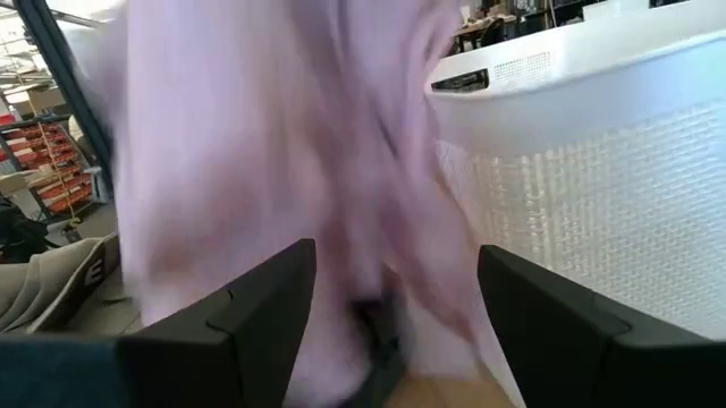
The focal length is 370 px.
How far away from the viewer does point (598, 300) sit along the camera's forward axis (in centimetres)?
7.0

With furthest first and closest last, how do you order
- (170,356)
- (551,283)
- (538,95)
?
(538,95), (551,283), (170,356)

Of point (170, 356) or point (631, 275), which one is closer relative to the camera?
point (170, 356)

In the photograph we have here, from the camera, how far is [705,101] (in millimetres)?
136

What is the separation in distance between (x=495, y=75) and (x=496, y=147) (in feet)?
1.294

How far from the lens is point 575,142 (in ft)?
0.456

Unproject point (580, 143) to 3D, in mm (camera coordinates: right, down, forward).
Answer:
(83, -23, 139)

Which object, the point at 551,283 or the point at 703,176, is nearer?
the point at 551,283

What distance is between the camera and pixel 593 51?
1.403 feet

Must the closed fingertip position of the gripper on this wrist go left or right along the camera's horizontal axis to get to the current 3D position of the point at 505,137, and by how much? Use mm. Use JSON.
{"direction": "right", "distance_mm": 44}

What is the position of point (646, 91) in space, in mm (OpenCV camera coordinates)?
(102, -41, 131)

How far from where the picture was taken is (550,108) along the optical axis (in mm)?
132

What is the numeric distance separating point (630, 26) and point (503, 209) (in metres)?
0.360

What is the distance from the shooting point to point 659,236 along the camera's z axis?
0.541 feet

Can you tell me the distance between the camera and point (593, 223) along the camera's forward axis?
0.515ft

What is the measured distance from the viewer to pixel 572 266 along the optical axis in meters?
0.166

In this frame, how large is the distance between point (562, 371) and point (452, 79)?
465 mm

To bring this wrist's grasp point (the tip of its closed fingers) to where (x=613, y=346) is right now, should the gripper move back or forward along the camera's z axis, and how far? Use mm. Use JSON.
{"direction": "back", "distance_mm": 53}

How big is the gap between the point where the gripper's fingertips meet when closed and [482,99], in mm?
72

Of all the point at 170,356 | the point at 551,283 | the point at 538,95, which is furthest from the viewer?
the point at 538,95

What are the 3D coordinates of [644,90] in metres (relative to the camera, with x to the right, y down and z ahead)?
(0.101, -0.041, 0.131)

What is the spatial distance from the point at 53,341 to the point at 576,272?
185mm

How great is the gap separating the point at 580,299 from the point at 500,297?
24 mm

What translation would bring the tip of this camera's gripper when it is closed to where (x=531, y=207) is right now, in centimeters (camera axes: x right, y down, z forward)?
(6.0, -1.7, 4.4)

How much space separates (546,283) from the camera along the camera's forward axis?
0.253 feet

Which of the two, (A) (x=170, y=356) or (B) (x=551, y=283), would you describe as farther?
(B) (x=551, y=283)

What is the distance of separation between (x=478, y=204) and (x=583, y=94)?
62 mm
